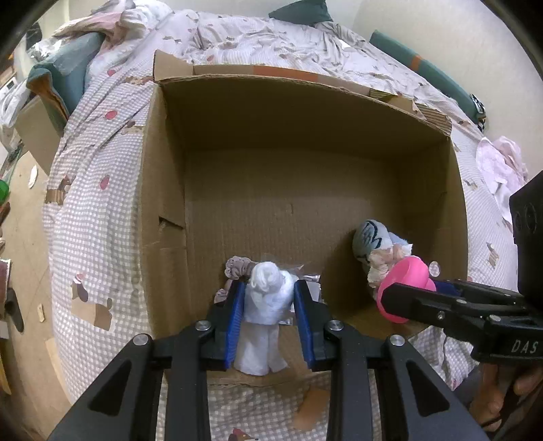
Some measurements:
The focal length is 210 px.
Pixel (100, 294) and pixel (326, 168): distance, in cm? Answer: 28.9
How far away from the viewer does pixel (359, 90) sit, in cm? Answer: 27.1
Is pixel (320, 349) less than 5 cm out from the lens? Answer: Nope
